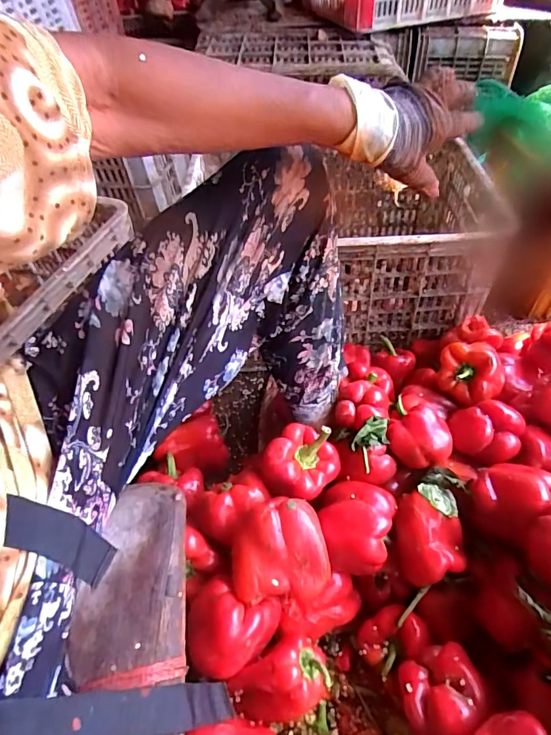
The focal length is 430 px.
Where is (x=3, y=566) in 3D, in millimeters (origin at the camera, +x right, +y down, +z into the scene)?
(-165, 122, 287)

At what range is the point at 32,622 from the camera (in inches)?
11.56

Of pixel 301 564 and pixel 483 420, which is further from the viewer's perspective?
pixel 483 420

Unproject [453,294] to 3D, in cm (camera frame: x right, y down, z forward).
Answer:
(30.6, -12.5, 71.0)

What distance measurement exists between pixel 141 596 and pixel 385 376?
0.427 m

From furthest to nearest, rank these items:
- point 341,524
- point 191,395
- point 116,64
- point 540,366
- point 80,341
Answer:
1. point 540,366
2. point 341,524
3. point 191,395
4. point 80,341
5. point 116,64

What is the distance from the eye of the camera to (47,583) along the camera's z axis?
0.312m

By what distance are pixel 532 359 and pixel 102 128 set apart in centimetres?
65.3

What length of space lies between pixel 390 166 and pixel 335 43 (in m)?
0.929

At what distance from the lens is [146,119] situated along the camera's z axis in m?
0.315

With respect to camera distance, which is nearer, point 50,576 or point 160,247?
point 50,576

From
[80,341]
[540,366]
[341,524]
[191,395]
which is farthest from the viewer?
[540,366]

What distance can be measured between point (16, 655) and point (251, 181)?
1.290 ft

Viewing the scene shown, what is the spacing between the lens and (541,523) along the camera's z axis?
42.7 centimetres

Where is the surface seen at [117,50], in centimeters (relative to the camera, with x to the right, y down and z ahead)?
(-9.9, -20.3, 28.7)

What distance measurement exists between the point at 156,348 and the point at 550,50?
4.990ft

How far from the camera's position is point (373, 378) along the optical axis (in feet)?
2.112

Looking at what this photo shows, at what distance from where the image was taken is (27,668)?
28.8 cm

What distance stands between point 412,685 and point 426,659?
0.033m

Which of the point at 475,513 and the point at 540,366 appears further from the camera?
the point at 540,366

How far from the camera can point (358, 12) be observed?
3.405 feet

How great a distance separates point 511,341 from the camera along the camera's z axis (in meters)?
0.745

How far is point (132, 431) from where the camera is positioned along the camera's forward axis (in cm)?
38.7
